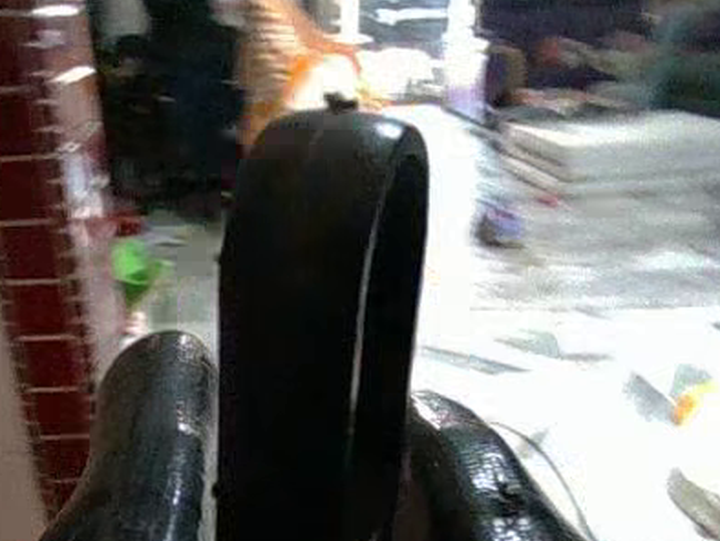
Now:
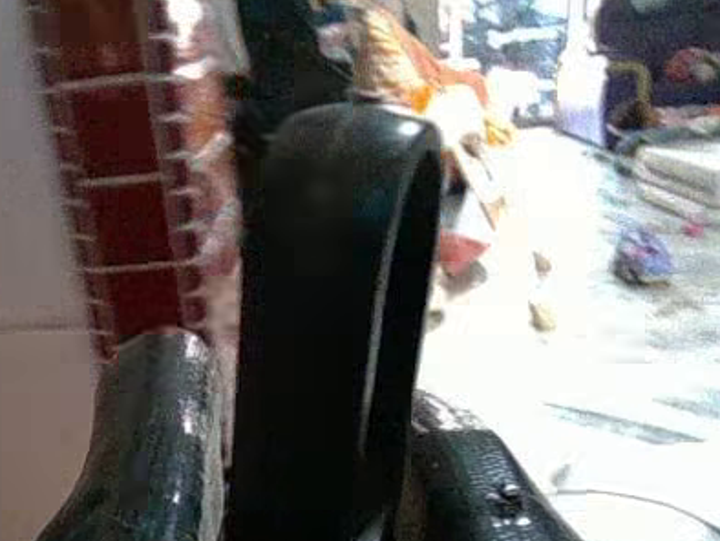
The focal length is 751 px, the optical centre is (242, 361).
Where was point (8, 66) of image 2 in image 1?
out of view
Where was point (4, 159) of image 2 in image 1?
out of view
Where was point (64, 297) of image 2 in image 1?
out of view
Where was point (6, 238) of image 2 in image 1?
out of view
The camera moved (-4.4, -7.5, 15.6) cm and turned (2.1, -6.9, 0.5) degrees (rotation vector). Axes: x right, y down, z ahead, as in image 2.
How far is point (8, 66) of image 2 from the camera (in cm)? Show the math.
Match in image 1: out of view, so can't triangulate
Depth ≈ 37.9 cm
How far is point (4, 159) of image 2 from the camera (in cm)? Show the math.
Match in image 1: out of view, so can't triangulate
Depth ≈ 40.4 cm
